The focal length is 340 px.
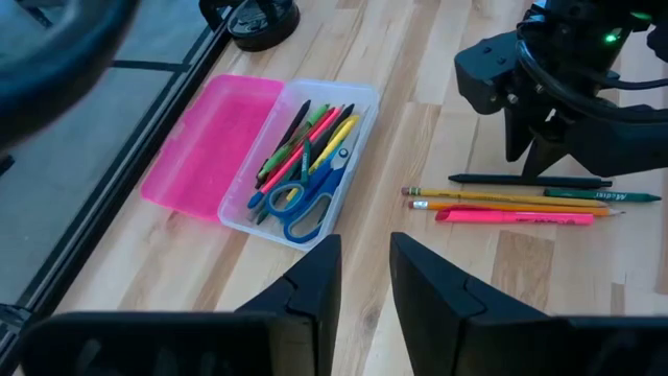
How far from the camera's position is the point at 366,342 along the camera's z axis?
1.031 feet

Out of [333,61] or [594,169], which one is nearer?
[594,169]

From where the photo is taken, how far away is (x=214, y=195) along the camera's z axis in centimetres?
44.4

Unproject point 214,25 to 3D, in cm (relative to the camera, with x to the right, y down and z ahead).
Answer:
(-24.1, -32.7, 66.2)

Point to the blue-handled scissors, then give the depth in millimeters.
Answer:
(303,204), 378 millimeters

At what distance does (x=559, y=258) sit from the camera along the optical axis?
0.989ft

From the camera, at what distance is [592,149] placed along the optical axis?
21.8 centimetres

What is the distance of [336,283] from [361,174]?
0.322 m

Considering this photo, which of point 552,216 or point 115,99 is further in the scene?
point 115,99

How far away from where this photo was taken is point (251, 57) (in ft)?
1.881

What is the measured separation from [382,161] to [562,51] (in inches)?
8.16

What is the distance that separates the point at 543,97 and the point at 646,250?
168mm

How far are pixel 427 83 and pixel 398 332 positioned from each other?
0.307 meters

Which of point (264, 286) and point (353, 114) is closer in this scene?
point (264, 286)

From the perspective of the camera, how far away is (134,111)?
6.811ft

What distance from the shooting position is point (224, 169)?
0.461 meters

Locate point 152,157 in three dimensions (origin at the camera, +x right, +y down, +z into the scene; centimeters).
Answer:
(-28.5, -5.3, 52.2)

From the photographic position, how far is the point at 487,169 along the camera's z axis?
360mm
